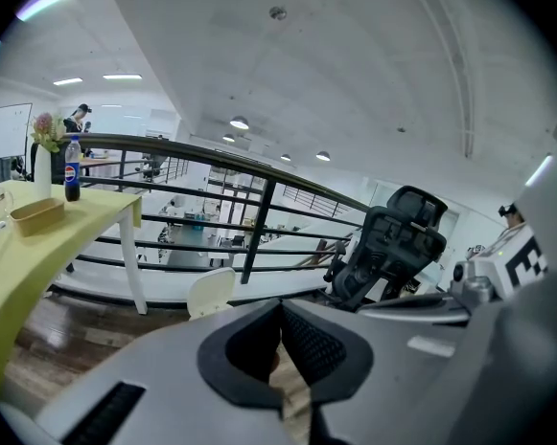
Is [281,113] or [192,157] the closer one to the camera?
[192,157]

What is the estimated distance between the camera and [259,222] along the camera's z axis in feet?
3.113

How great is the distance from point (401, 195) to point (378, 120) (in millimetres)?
4032

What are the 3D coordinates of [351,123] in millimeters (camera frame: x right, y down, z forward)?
(2140, -2910, 3570)

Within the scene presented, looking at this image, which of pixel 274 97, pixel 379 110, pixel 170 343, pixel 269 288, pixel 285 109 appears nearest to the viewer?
pixel 170 343

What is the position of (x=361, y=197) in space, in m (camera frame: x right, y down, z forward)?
(3.105, -0.946, 4.980)

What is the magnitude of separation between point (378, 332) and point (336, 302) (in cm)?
127.8

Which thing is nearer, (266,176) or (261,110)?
(266,176)

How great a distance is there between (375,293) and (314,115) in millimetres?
4774

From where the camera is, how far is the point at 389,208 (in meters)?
0.669

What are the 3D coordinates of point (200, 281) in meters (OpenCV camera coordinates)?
(-0.242, 0.185, 0.397)

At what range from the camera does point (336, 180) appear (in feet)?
18.250

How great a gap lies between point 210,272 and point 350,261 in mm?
837

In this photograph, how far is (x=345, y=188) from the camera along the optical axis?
535.7 centimetres

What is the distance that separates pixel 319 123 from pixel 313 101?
0.940 metres

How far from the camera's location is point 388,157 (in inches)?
154.53

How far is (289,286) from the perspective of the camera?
1.245 meters

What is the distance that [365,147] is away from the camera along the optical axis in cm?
423.2

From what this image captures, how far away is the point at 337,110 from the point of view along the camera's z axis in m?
3.262

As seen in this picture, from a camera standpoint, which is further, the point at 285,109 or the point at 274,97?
the point at 285,109

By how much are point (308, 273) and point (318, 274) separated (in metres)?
0.142

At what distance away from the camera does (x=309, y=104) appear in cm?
338.5

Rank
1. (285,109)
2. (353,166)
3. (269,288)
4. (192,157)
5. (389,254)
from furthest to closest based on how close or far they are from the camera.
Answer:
1. (353,166)
2. (285,109)
3. (269,288)
4. (389,254)
5. (192,157)
